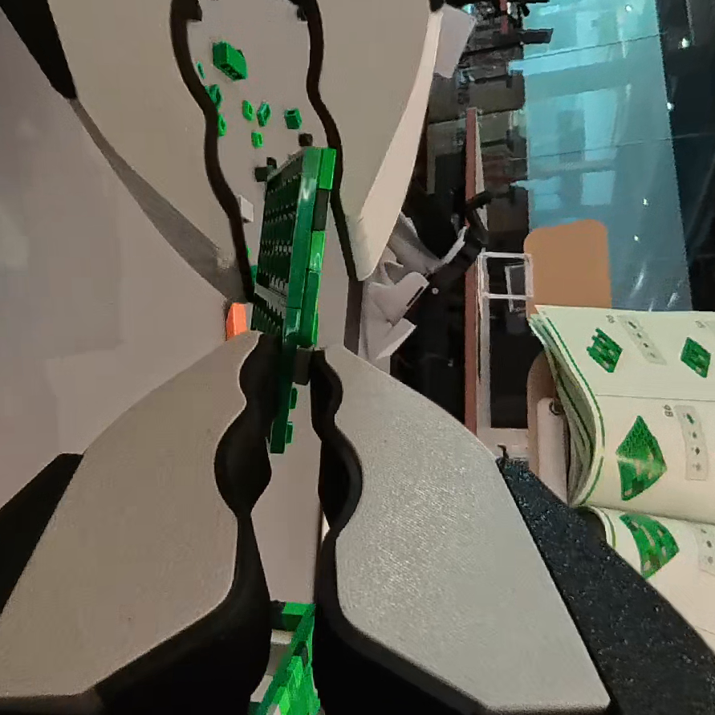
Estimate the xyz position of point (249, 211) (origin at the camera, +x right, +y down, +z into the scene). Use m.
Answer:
(-0.060, -0.076, 0.347)

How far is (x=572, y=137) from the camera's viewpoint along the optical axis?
5013 mm

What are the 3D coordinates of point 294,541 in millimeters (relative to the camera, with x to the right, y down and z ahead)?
(-43, 121, 412)

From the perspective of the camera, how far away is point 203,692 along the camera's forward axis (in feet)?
0.21

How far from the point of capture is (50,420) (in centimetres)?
19.6

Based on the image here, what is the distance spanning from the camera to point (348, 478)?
91 millimetres

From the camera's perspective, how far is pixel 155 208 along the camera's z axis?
0.450 feet

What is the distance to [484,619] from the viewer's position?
2.81 inches

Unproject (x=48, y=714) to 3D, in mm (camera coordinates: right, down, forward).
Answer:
(-30, 35, 57)

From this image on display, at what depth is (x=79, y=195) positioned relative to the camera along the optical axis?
21.9 centimetres

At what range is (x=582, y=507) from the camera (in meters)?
0.46

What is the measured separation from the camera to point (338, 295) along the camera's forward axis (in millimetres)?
538
